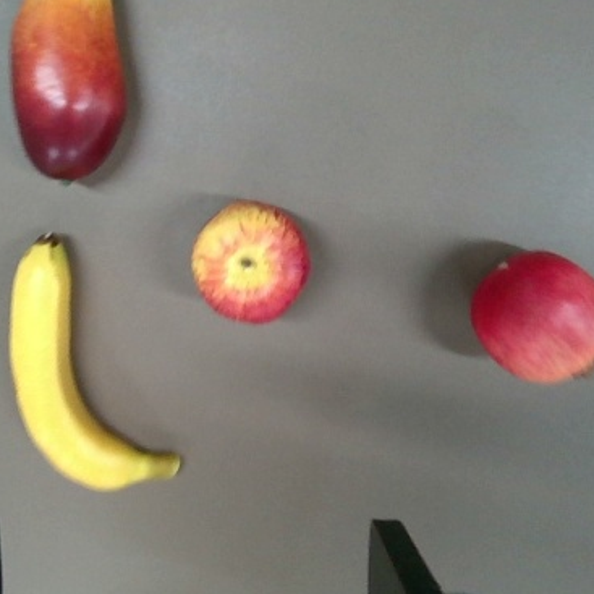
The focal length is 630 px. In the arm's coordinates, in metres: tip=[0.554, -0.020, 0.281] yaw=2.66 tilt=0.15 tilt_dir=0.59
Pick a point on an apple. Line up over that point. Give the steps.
Apple: pixel (248, 261)
Spot straight below the gripper: (238, 317)
Error right in the picture ~ 0.010 m
Error up in the picture ~ 0.048 m
Picture right, in the arm's axes = (cos(yaw), sin(yaw)) = (cos(2.66), sin(2.66)) = (-0.886, 0.463)
Picture up, in the arm's axes = (-sin(yaw), cos(yaw)) = (-0.463, -0.886)
Move = error right * picture right + error up * picture up = 0.010 * (-0.886, 0.463) + 0.048 * (-0.463, -0.886) = (-0.031, -0.038) m
Goal = tip + move = (0.554, -0.020) + (-0.031, -0.038) = (0.523, -0.058) m
Length of the move = sqrt((-0.031)**2 + (-0.038)**2) = 0.049 m
Lined up before the move (within 0.02 m)? 0.049 >= 0.02, so no
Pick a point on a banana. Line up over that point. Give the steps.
Banana: pixel (97, 458)
Spot straight below the gripper: (238, 317)
Error right in the picture ~ -0.098 m
Error up in the picture ~ -0.096 m
Picture right, in the arm's axes = (cos(yaw), sin(yaw)) = (cos(2.66), sin(2.66)) = (-0.886, 0.463)
Picture up, in the arm's axes = (-sin(yaw), cos(yaw)) = (-0.463, -0.886)
Move = error right * picture right + error up * picture up = -0.098 * (-0.886, 0.463) + (-0.096) * (-0.463, -0.886) = (0.131, 0.040) m
Goal = tip + move = (0.554, -0.020) + (0.131, 0.040) = (0.685, 0.020) m
Length of the move = sqrt(0.131**2 + 0.040**2) = 0.137 m
Lined up before the move (within 0.02 m)? 0.137 >= 0.02, so no
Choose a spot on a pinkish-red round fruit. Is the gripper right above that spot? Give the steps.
Pinkish-red round fruit: pixel (544, 318)
Spot straight below the gripper: (238, 317)
Error right in the picture ~ 0.175 m
Error up in the picture ~ 0.017 m
Picture right, in the arm's axes = (cos(yaw), sin(yaw)) = (cos(2.66), sin(2.66)) = (-0.886, 0.463)
Picture up, in the arm's axes = (-sin(yaw), cos(yaw)) = (-0.463, -0.886)
Move = error right * picture right + error up * picture up = 0.175 * (-0.886, 0.463) + 0.017 * (-0.463, -0.886) = (-0.163, 0.066) m
Goal = tip + move = (0.554, -0.020) + (-0.163, 0.066) = (0.391, 0.046) m
Length of the move = sqrt((-0.163)**2 + 0.066**2) = 0.176 m
Lined up (within 0.02 m)? 0.176 >= 0.02, so no
